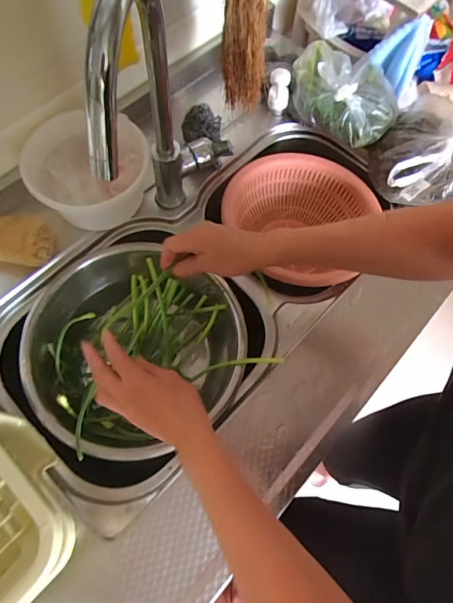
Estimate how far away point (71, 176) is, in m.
0.518
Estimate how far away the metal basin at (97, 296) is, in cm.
60.2
